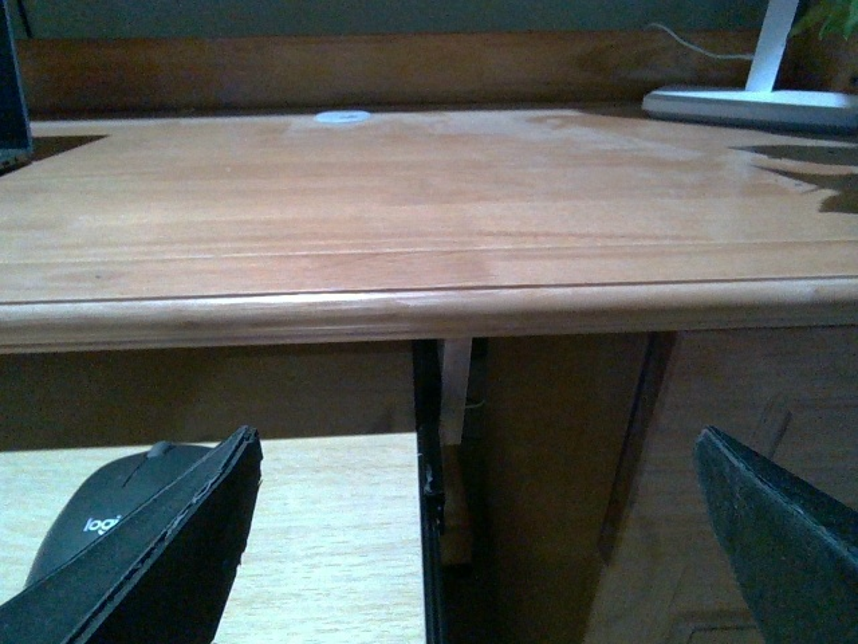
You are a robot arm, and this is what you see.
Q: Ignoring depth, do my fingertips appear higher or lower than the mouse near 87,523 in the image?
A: higher
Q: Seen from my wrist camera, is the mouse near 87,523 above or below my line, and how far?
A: 87 millimeters down
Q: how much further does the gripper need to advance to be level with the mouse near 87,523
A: 54 millimeters
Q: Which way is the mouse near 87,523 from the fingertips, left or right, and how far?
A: 132 millimeters left
